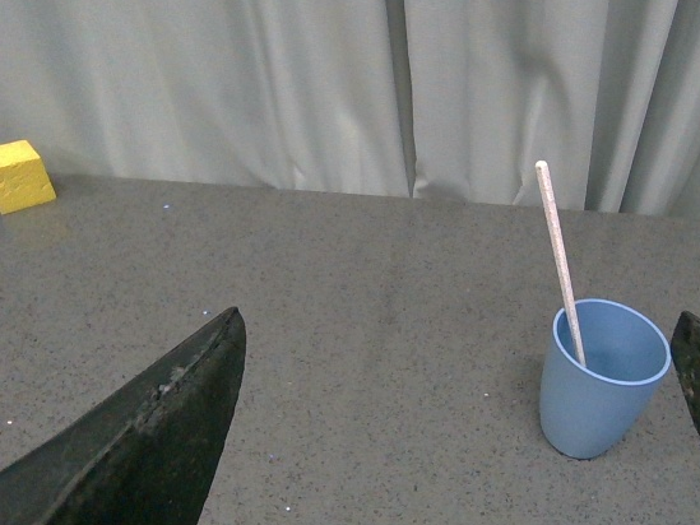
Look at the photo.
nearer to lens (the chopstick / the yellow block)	the chopstick
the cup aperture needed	70 mm
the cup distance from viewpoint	314 mm
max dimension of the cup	117 mm
